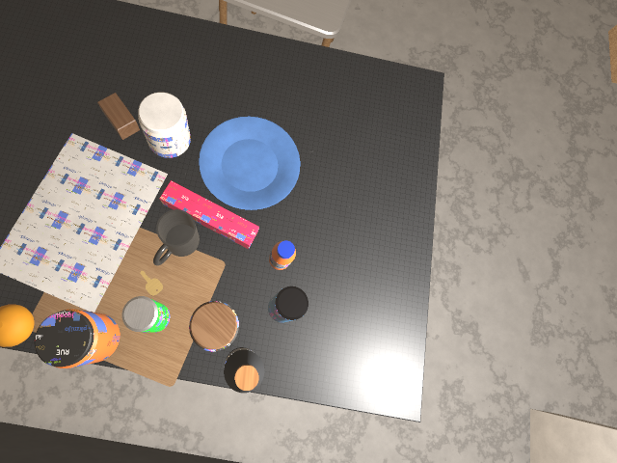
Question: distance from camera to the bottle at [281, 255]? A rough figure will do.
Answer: 68 centimeters

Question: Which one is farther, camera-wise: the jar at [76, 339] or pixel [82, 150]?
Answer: Pixel [82, 150]

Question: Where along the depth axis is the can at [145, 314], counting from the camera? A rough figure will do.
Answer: 57 centimeters

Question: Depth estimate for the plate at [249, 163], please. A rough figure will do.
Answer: 80 centimeters

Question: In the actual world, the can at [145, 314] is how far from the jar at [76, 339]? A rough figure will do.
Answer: 10 centimeters

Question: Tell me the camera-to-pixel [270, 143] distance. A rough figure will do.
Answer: 82 centimeters

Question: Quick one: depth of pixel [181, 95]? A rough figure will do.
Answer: 82 centimeters

